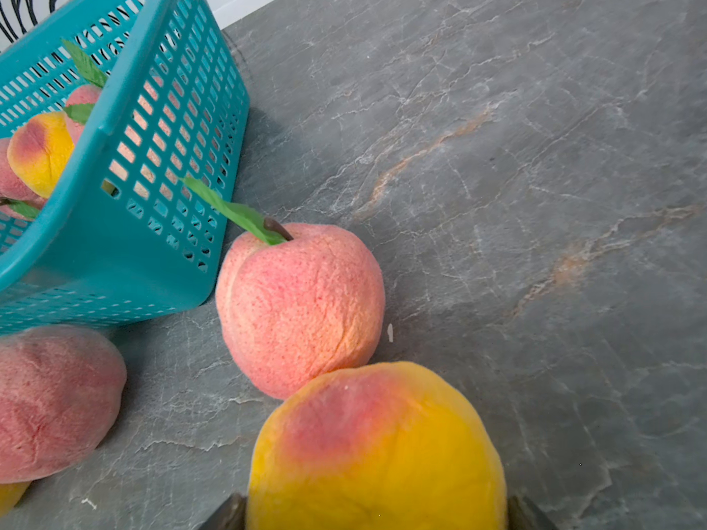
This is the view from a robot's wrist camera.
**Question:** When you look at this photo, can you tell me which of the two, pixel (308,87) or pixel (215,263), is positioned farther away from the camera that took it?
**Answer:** Pixel (308,87)

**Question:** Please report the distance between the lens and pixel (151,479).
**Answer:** About 7.8 in

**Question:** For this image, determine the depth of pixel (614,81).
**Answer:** About 6.7 in

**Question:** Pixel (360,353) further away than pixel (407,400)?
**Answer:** Yep

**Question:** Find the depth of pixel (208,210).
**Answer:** About 9.2 in

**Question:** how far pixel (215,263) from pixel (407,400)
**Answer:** About 7.4 in

